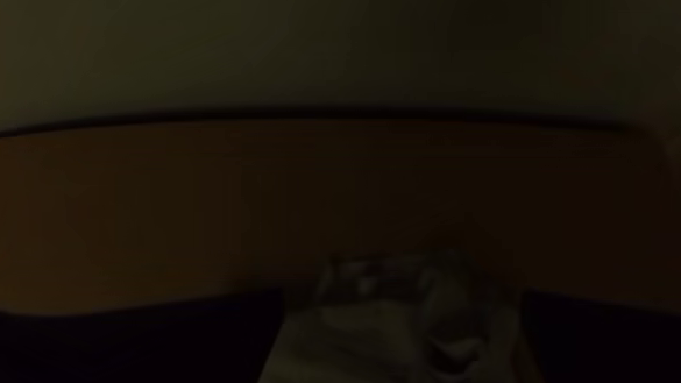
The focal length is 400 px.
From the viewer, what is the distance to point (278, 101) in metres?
0.471

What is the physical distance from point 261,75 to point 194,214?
0.164 meters

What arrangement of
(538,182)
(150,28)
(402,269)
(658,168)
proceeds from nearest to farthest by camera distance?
(150,28)
(402,269)
(538,182)
(658,168)

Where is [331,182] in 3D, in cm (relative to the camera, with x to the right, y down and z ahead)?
(-1.0, -1.0, 43.6)

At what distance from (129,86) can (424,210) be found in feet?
1.177

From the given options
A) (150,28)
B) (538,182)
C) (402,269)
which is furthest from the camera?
(538,182)

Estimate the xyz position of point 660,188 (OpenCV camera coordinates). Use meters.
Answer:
(0.620, -0.009, 0.606)

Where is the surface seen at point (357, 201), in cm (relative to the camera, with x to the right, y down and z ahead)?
(1.9, 1.1, 43.5)

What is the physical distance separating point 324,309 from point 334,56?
26.0 cm

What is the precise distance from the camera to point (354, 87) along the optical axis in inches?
18.64

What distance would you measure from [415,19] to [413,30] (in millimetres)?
17

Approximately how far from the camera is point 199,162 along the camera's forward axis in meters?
0.409

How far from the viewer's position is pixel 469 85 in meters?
0.503

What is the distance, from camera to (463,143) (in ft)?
1.654

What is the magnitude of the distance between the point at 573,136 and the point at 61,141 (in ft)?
2.384

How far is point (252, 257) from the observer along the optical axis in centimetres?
38.4

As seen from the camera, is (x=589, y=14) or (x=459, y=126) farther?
(x=459, y=126)

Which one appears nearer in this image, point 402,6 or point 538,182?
point 402,6

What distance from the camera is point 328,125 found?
464 millimetres

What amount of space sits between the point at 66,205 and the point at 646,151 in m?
0.946

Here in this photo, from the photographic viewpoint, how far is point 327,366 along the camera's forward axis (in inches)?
13.72

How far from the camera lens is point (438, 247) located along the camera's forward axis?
1.429ft

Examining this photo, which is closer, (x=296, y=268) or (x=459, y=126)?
(x=296, y=268)
